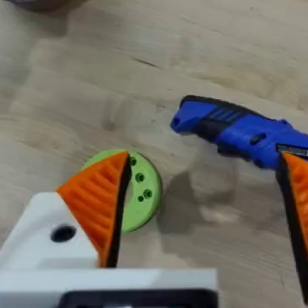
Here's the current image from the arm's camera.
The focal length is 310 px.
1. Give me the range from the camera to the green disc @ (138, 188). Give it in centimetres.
32.3
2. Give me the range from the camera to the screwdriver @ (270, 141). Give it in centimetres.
27.8
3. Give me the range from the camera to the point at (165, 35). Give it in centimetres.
37.1
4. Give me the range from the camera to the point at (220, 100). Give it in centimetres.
31.1
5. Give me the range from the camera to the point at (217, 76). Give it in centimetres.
34.8
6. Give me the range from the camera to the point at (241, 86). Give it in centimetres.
34.0
